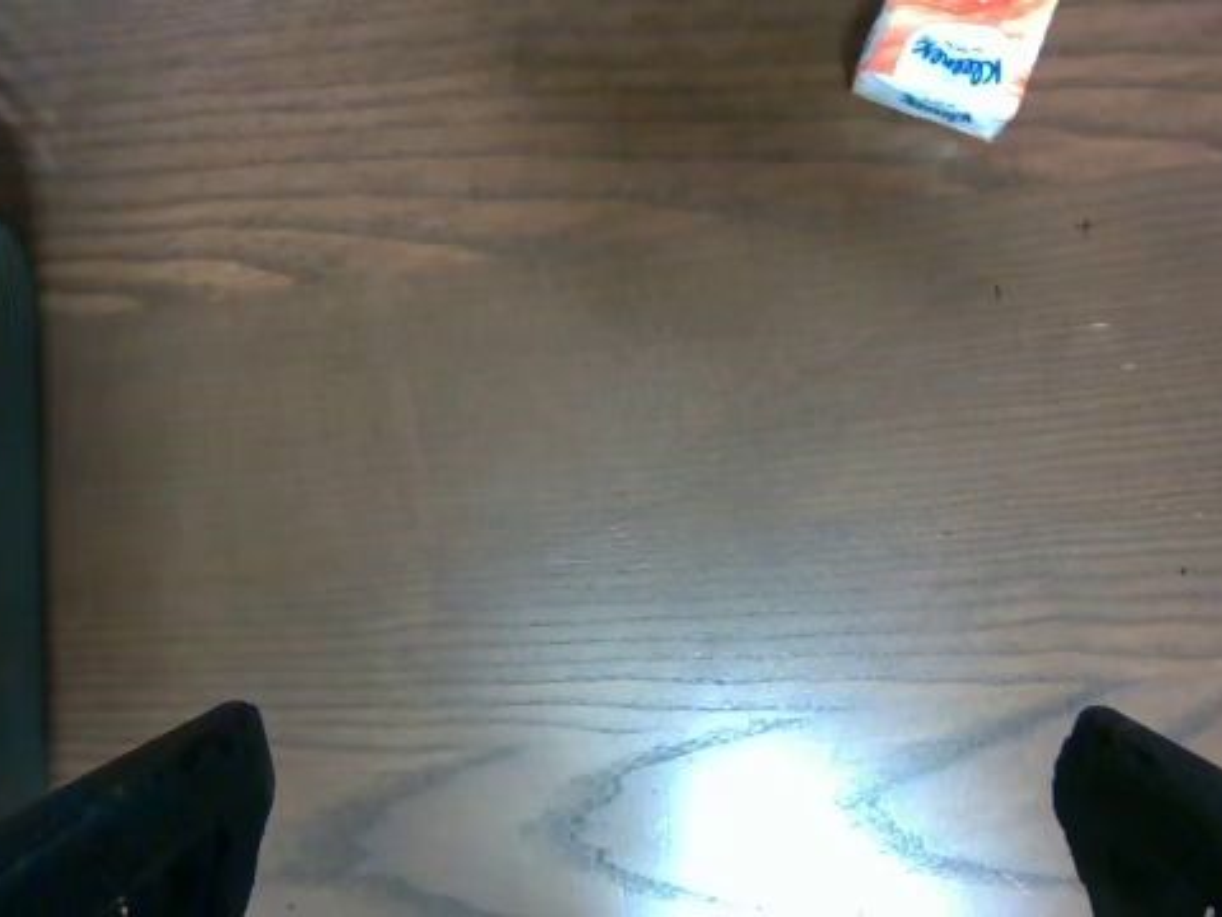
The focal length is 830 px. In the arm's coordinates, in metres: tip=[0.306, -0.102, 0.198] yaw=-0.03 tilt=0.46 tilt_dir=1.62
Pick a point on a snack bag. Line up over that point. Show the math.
Snack bag: at (948, 59)
Where the gripper would land: (677, 553)
Gap right in the image: about 0.087 m
Gap up in the image: about 0.166 m
Image right, in the arm's axes = (cos(yaw), sin(yaw)) = (cos(-0.03), sin(-0.03)) = (1.000, -0.030)
Image up, in the arm's axes = (-sin(yaw), cos(yaw)) = (0.030, 1.000)
Move = gap right * image right + gap up * image up = 0.087 * (1.000, -0.030) + 0.166 * (0.030, 1.000) = (0.092, 0.163) m
Target = tip + move = (0.306, -0.102) + (0.092, 0.163) = (0.398, 0.061) m
Distance to move = sqrt(0.092^2 + 0.163^2) = 0.187 m
Lined up before moving (within 0.02 m)? 0.187 >= 0.02, so no
